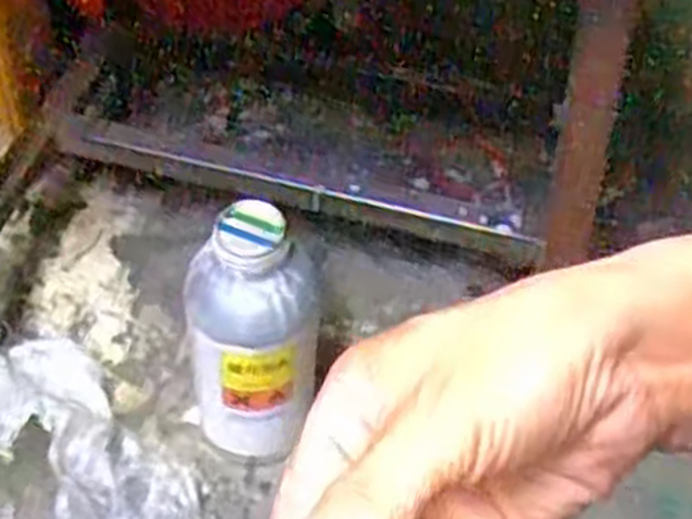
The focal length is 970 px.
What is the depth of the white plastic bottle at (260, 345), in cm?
65.1
